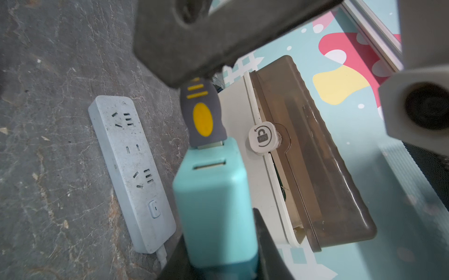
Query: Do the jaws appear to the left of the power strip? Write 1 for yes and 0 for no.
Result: 0
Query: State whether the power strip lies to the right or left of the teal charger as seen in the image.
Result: Left.
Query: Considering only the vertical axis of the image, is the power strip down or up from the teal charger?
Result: Up.
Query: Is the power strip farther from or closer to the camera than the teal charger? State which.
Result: Farther.
